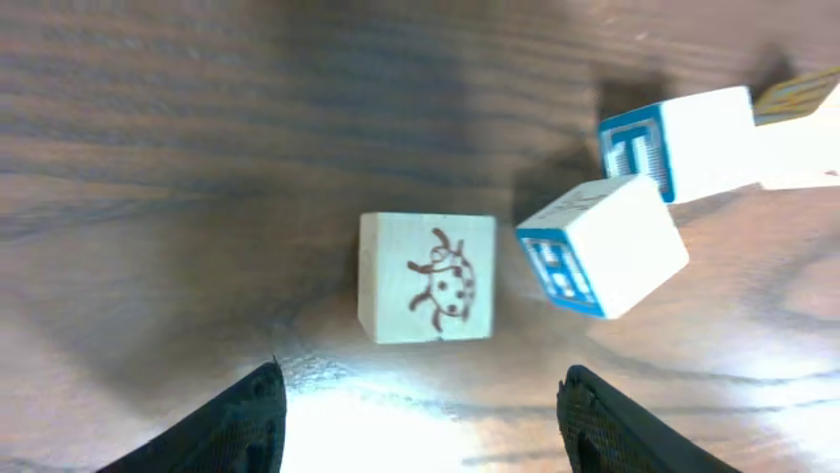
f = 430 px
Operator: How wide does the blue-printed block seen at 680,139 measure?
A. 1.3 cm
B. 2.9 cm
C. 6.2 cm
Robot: B.
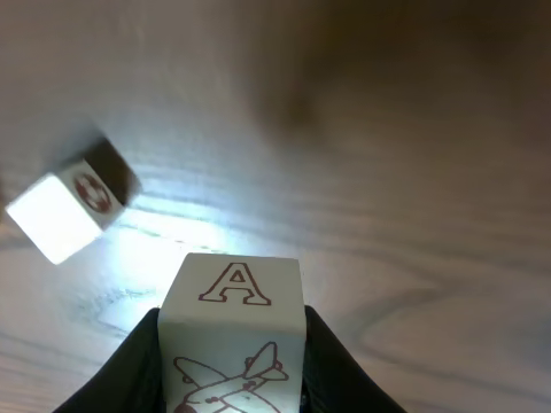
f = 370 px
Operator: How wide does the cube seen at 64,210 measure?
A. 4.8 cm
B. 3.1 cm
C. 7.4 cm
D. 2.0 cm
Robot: B.
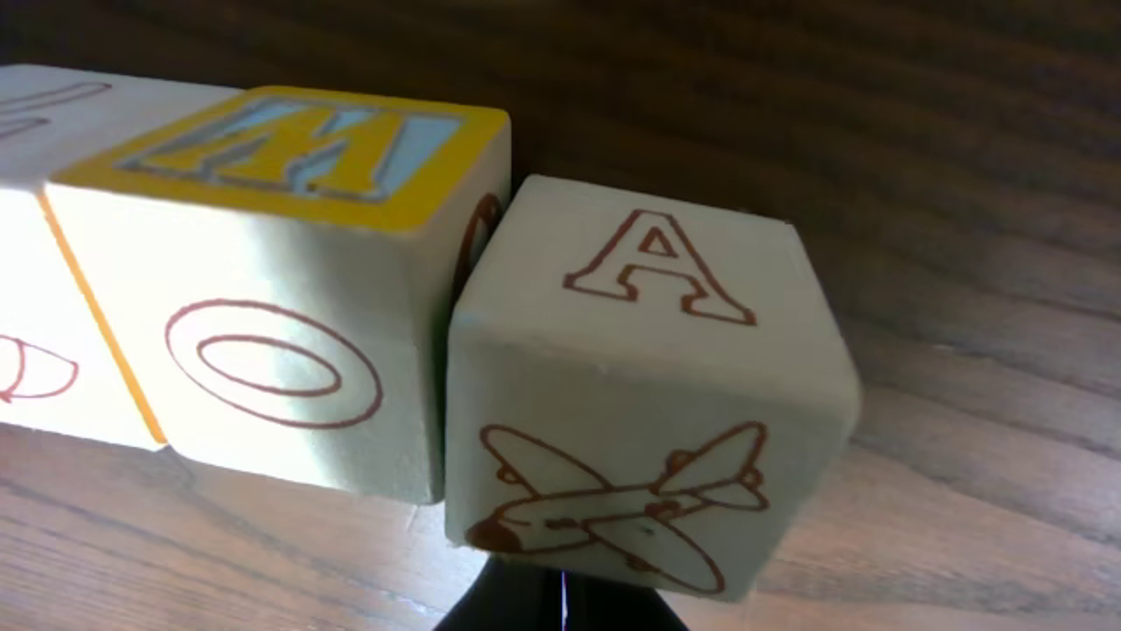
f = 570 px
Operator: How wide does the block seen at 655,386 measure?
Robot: 3.0 cm
